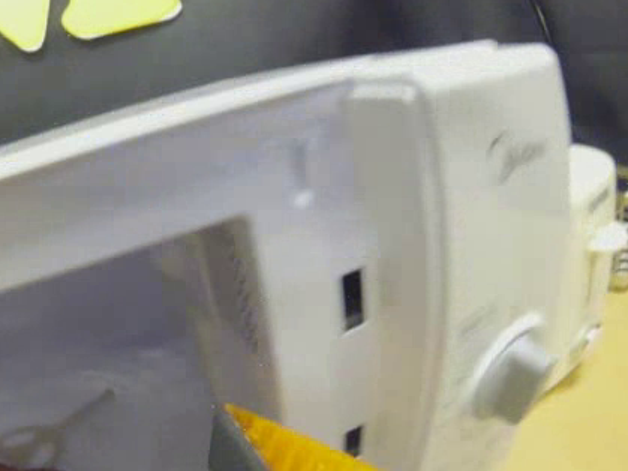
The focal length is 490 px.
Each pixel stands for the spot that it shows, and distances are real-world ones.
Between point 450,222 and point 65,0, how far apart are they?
54.9 cm

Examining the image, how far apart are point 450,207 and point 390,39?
2.112ft

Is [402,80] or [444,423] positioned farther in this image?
[444,423]

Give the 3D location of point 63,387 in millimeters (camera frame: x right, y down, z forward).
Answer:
(-171, 129, 295)

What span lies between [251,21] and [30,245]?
0.572m

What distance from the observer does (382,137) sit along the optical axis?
0.434 feet

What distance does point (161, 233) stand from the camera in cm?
11.1

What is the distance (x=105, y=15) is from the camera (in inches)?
19.05

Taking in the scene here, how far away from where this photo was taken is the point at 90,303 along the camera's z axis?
34.2 cm

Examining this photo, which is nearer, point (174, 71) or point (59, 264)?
point (59, 264)

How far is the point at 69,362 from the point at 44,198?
0.941 ft

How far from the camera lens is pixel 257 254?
133 millimetres

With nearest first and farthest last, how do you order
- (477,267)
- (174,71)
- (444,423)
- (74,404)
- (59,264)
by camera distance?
1. (59,264)
2. (477,267)
3. (444,423)
4. (74,404)
5. (174,71)

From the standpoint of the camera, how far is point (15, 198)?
0.092 meters

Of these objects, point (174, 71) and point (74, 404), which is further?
point (174, 71)

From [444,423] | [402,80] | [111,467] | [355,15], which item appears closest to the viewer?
[402,80]

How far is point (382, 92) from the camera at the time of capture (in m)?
0.127

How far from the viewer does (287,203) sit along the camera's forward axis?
0.130 meters

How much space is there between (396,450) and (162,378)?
0.642ft

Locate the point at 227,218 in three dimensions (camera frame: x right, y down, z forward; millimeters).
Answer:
(-22, -5, 120)

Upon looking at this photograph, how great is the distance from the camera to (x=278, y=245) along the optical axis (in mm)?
134

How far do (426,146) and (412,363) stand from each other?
0.268ft

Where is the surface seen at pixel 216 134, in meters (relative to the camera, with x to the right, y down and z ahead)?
(-0.023, -0.028, 0.114)
